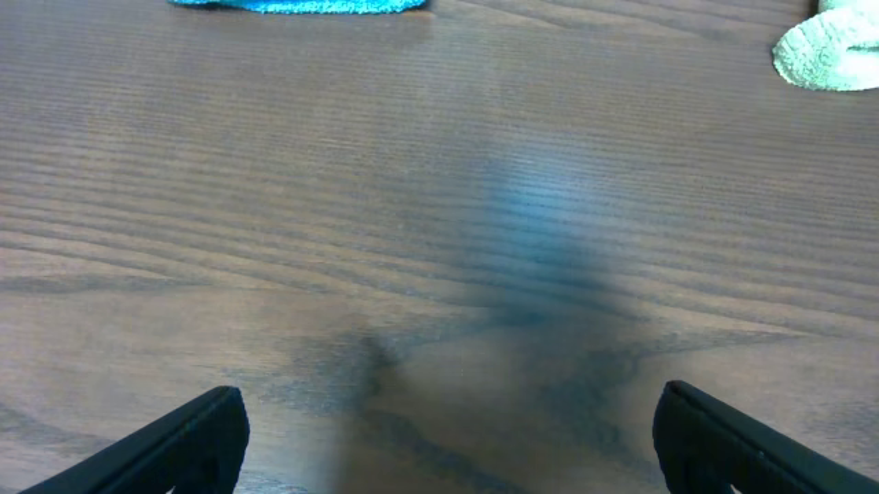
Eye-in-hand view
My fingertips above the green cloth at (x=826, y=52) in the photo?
No.
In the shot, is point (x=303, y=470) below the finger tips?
Yes.
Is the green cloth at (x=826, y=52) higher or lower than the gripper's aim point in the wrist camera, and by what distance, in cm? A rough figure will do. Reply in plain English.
For the arm to point straight at the green cloth, its up/down shift in the gripper's own frame is 6 cm up.
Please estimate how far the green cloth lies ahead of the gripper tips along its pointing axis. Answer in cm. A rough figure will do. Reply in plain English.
The forward offset of the green cloth from the gripper's fingertips along the tool axis is 19 cm.
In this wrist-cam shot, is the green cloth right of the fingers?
Yes.
